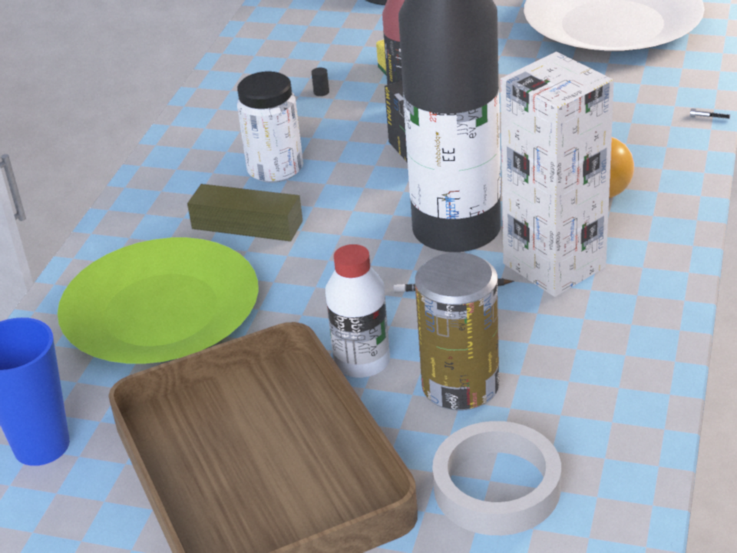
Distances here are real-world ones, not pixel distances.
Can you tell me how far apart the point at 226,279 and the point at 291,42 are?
487mm

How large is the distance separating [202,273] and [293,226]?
0.11m

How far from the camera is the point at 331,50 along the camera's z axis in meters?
1.65

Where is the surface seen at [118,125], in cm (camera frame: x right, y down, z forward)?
(-58.5, -35.3, 318.1)

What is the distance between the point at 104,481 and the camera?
110.3 centimetres

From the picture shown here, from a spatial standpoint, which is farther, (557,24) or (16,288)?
(16,288)

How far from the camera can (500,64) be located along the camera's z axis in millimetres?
1595

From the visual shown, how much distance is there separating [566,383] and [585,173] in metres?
0.18

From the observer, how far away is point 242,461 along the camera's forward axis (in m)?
1.10

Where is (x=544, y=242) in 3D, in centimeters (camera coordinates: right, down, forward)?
(15.8, -3.1, 122.1)

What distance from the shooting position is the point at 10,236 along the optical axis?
1966mm

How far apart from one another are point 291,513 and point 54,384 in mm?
217

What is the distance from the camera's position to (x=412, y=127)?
1250 mm

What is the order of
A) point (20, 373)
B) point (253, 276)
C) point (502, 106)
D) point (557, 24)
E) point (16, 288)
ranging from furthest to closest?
point (16, 288) > point (557, 24) > point (253, 276) > point (502, 106) > point (20, 373)

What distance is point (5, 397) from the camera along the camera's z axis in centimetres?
106.6

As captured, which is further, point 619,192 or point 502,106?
point 619,192

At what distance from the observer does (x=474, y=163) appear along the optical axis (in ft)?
4.11
